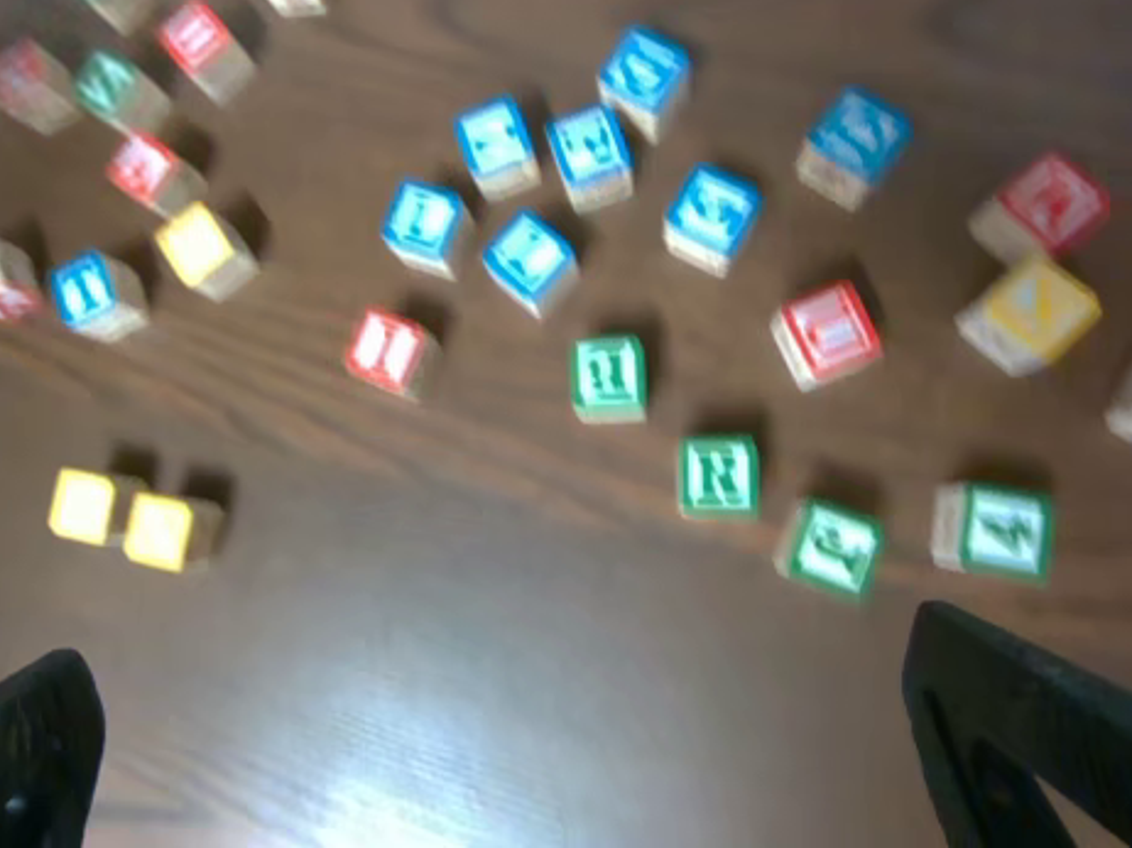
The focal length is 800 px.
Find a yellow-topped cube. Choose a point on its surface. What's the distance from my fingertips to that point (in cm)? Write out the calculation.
Where the fingertips would meet: at (473, 694), depth ≈ 9.5 cm
Yellow-topped cube: at (1035, 312), depth ≈ 30.5 cm
Ahead = object depth - fingertip depth = 30.5 - 9.5 = 21.0 cm
Right of the fingertips ≈ 21.7 cm
Down from the fingertips ≈ -7.0 cm
Straight-line distance = √(ahead² + right² + down²) = √(21.0² + 21.7² + (-7.0)²) = 31.0 cm
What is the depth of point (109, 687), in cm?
40.0
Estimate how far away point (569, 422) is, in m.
0.37
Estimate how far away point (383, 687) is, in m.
0.37
